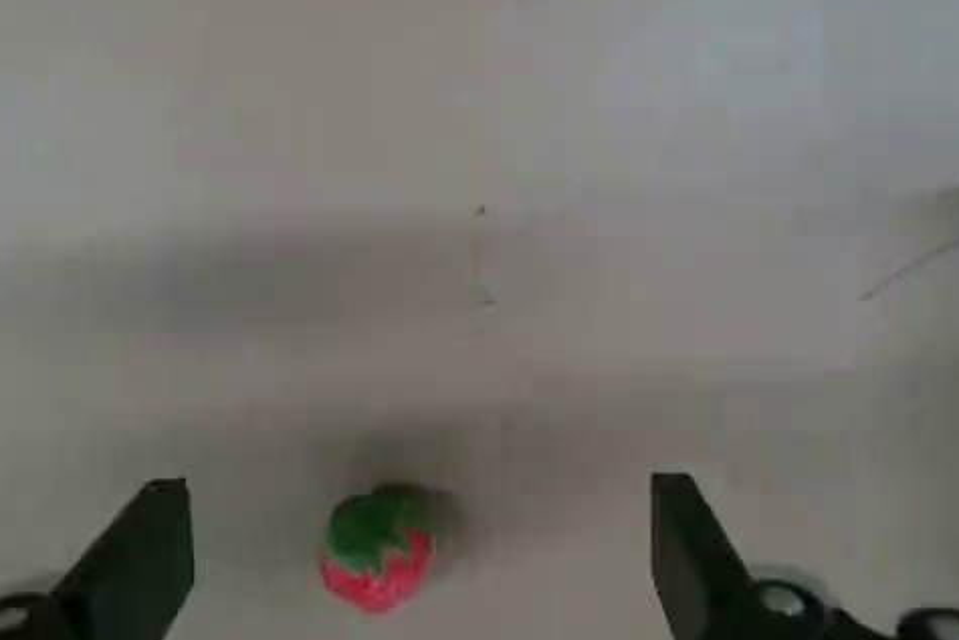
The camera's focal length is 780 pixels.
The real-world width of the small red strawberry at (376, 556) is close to 1.3 inches.
